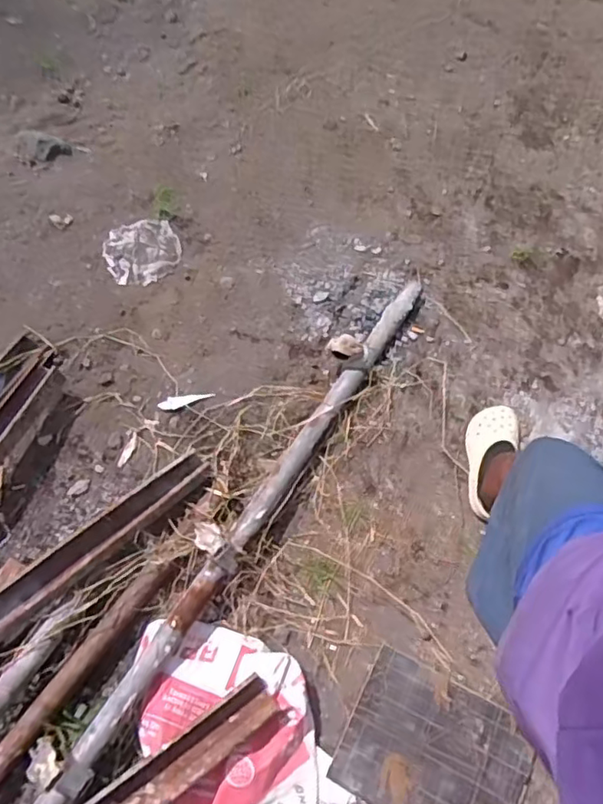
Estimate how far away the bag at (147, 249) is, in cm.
165.3
